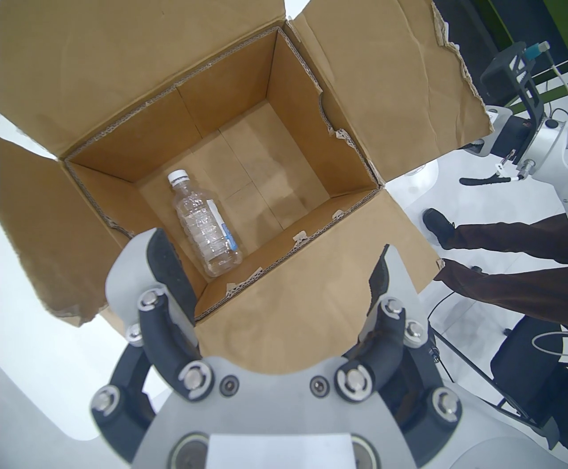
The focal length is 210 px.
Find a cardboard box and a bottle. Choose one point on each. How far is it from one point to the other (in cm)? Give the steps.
Cardboard box: pixel (296, 119), depth ≈ 34.2 cm
Bottle: pixel (211, 240), depth ≈ 34.4 cm
Offset across the image ≈ 24.0 cm
Depth offset = 34.4 - 34.2 = 0.2 cm
Distance = sqrt(offset across the image^2 + depth offset^2) = sqrt(24.0^2 + 0.2^2) = 24.0 cm
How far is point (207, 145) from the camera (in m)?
0.379
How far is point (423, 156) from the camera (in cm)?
23.5
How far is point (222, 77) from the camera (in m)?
0.263
